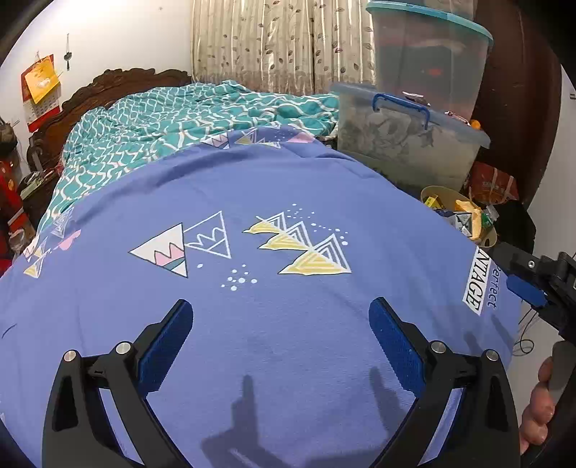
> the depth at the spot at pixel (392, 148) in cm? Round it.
51
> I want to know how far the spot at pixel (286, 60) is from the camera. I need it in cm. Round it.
114
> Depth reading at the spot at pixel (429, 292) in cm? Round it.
22
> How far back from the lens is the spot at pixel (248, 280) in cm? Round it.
23
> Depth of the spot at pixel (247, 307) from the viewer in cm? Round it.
21
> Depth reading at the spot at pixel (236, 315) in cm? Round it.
20
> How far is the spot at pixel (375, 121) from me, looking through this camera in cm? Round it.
50
